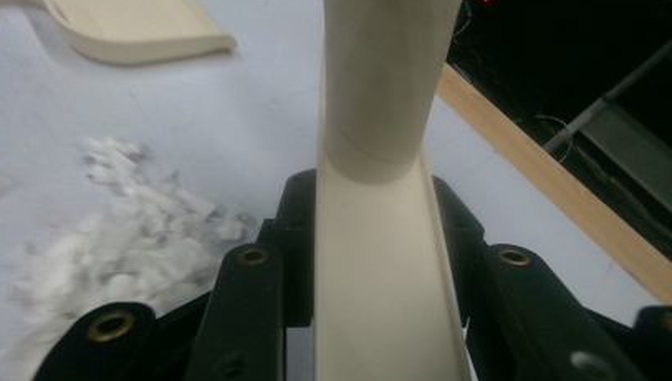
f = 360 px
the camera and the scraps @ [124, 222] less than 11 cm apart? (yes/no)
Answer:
no
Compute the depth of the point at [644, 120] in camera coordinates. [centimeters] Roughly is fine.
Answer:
121 cm
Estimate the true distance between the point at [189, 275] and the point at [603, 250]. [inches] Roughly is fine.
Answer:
12 in
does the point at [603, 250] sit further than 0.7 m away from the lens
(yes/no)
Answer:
no
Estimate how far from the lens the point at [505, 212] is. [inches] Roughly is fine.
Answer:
10 in
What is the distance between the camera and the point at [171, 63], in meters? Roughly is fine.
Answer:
0.24 m
